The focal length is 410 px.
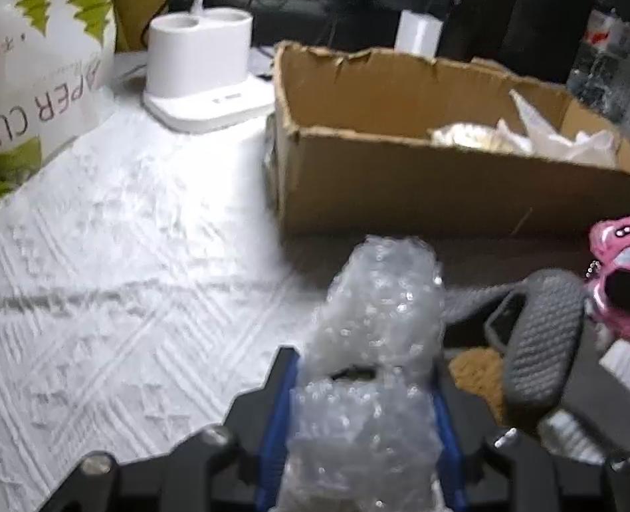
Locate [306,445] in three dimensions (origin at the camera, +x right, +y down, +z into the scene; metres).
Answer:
(-0.003, 0.041, 0.082)

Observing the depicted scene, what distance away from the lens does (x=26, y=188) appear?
221 millimetres

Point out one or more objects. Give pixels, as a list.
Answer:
- paper cup pack (8, 30)
- clear bubble wrap wad (373, 349)

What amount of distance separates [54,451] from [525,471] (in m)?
0.16

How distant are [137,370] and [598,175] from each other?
0.858ft

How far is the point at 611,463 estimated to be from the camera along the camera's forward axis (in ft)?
0.19

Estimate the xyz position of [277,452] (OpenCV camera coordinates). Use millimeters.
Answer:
(-9, 43, 82)

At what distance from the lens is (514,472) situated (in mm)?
63

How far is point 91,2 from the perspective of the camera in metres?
0.21

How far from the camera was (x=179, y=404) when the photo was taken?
14.5 cm

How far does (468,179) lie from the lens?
7.57 inches

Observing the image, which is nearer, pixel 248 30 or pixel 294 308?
pixel 294 308

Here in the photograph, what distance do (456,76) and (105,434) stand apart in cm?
31.4

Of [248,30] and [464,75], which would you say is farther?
[248,30]

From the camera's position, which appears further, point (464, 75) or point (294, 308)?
point (464, 75)

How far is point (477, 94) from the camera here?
28.7 cm

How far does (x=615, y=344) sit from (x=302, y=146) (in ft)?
0.57

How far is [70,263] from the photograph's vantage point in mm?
184
